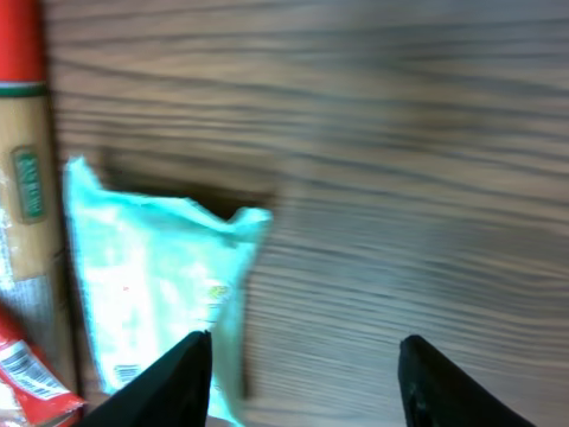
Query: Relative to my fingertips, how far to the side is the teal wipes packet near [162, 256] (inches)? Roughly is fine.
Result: 2 in left
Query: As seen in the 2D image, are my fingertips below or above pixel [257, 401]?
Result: Above
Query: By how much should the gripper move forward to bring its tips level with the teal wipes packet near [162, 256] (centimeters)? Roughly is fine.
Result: Approx. 5 cm
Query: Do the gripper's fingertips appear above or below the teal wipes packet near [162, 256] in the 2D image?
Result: Below
